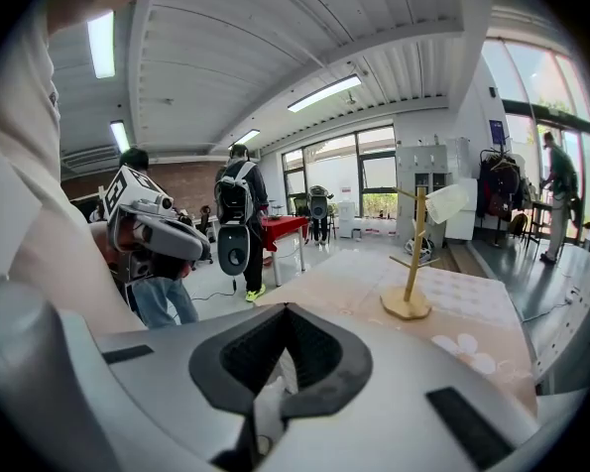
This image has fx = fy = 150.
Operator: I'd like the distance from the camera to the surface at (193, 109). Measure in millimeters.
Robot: 1818
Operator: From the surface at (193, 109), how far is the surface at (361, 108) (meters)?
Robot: 3.300
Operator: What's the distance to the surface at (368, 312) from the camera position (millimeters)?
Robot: 383
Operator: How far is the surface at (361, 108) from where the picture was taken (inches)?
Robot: 97.4
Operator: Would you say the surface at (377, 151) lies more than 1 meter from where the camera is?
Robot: yes
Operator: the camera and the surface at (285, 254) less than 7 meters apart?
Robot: yes
